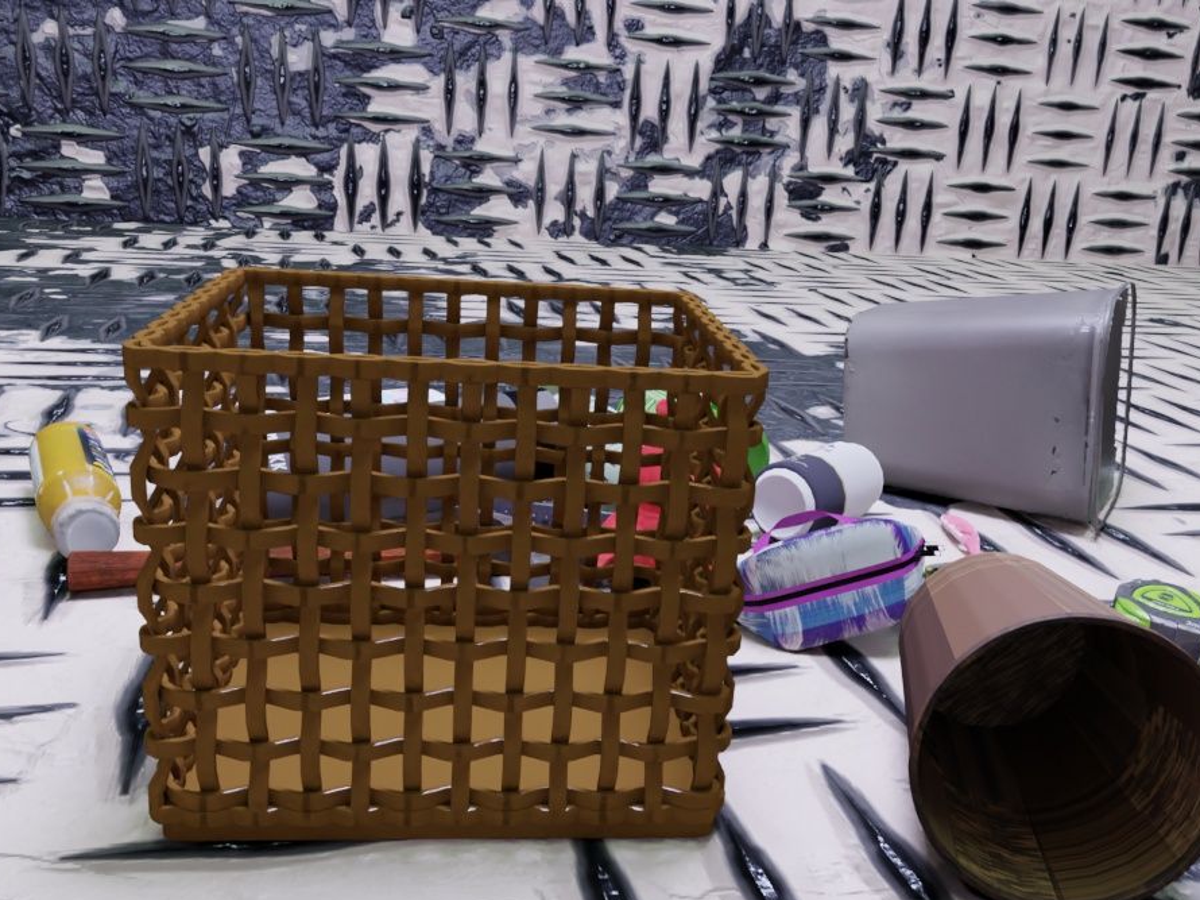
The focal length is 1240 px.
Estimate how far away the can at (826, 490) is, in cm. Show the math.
Opposite edges: (752, 508), (883, 469)
Real size parallel to the image plane ~ 10.7 cm
Apparent size = sqrt((883 - 752)**2 + (508 - 469)**2) = 137 px
Depth = focal length * real size / apparent size = 1240 * 10.7 / 137 = 96.8 cm
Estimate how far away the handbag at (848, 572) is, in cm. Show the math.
Opposite edges: (738, 570), (926, 570)
Real size parallel to the image plane ~ 12.6 cm
Apparent size = 926 - 738 = 188 px
Depth = focal length * real size / apparent size = 1240 * 12.6 / 188 = 83.1 cm
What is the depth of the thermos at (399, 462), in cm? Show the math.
Opposite edges: (266, 460), (554, 466)
Real size parallel to the image plane ~ 21.2 cm
Apparent size = sqrt((554 - 266)**2 + (466 - 460)**2) = 288 px
Depth = focal length * real size / apparent size = 1240 * 21.2 / 288 = 91.3 cm
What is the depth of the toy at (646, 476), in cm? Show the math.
Opposite edges: (658, 400), (640, 567)
Real size parallel to the image plane ~ 11.5 cm
Apparent size = sqrt((658 - 640)**2 + (567 - 400)**2) = 168 px
Depth = focal length * real size / apparent size = 1240 * 11.5 / 168 = 84.9 cm
